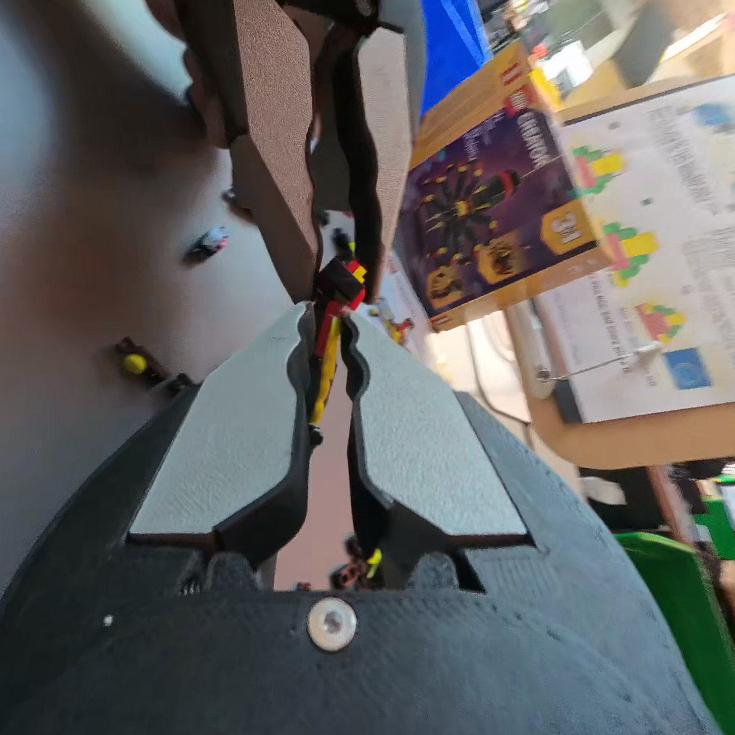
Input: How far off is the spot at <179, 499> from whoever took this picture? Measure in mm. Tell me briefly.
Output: In camera coordinates, the spot at <179, 499> has a depth of 67 millimetres.
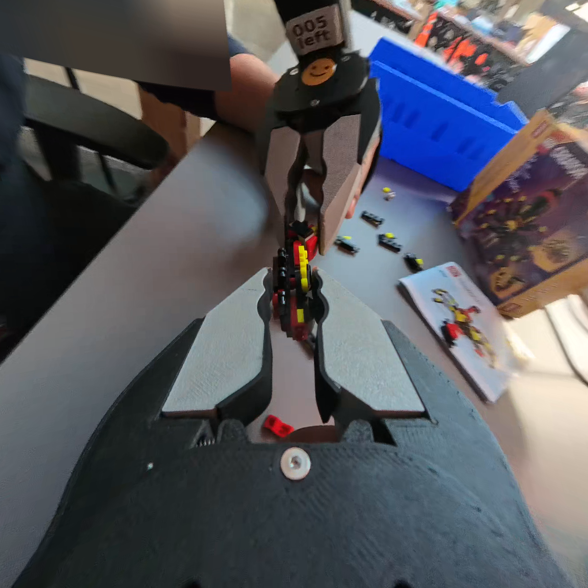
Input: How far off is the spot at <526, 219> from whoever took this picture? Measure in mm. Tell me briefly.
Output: In camera coordinates, the spot at <526, 219> has a depth of 269 millimetres.
